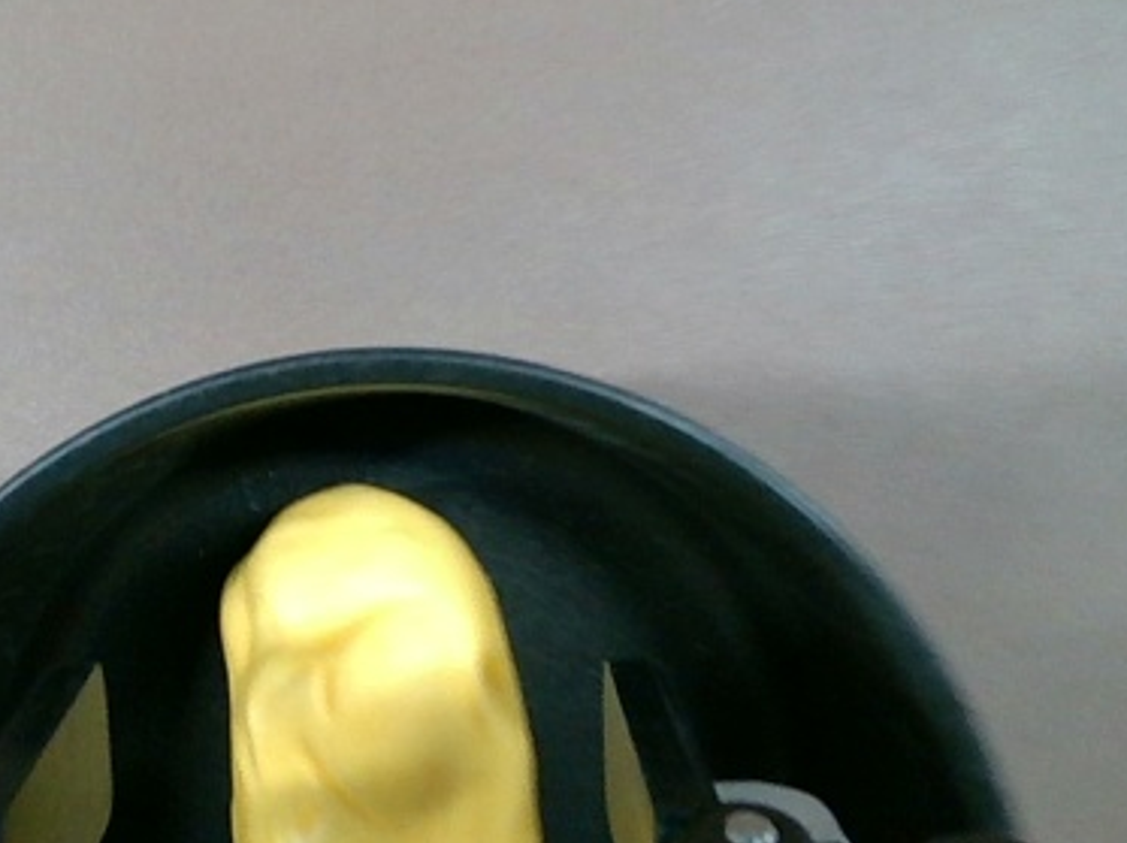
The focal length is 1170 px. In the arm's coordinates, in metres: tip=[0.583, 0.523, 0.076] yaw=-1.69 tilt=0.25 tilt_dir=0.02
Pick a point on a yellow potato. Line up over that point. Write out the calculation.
Yellow potato: pixel (385, 771)
Spot straight below the gripper: (367, 669)
Offset right in the image ~ 0.003 m
Offset up in the image ~ -0.016 m
Image right, in the arm's axes = (cos(yaw), sin(yaw)) = (cos(-1.69), sin(-1.69)) = (-0.119, -0.993)
Image up, in the arm's axes = (-sin(yaw), cos(yaw)) = (0.993, -0.119)
Move = offset right * image right + offset up * image up = 0.003 * (-0.119, -0.993) + (-0.016) * (0.993, -0.119) = (-0.016, -0.001) m
Goal = tip + move = (0.583, 0.523) + (-0.016, -0.001) = (0.567, 0.522) m
Distance to move = sqrt((-0.016)**2 + (-0.001)**2) = 0.016 m
Lined up to begin with (within 0.02 m)? 0.016 < 0.02, so yes
